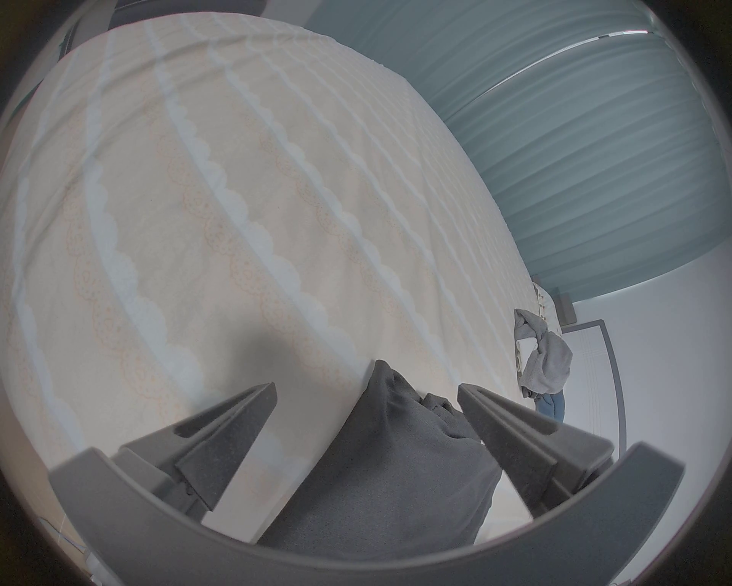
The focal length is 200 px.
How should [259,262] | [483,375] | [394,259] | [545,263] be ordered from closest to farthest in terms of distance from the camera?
[259,262] → [394,259] → [483,375] → [545,263]

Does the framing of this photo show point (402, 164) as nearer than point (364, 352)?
No

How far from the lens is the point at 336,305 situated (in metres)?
0.14

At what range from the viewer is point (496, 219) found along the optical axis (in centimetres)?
73.0

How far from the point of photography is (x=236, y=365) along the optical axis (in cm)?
8.9

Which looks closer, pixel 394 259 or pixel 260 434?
pixel 260 434

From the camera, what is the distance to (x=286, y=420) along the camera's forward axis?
3.75 inches

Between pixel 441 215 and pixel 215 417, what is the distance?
1.138ft

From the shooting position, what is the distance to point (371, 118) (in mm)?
259

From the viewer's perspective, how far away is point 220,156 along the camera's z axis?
0.345 feet

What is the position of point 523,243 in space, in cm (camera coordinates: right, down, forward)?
(117.9, -36.6, 119.6)

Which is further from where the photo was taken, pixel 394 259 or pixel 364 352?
pixel 394 259

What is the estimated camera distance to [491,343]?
0.990ft

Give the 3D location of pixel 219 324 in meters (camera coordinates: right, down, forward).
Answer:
(-0.075, 0.016, 0.088)

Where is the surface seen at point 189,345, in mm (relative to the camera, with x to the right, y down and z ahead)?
(-86, 25, 76)

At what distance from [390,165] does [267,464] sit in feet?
1.07

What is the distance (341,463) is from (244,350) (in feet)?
0.29

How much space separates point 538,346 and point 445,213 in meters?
0.41

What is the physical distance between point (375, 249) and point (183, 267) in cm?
14.4

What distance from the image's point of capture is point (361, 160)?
0.20 m

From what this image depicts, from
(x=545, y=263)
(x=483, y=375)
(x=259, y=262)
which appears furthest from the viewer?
(x=545, y=263)

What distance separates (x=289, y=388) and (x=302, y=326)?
0.04 m

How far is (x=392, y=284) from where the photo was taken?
0.18 m
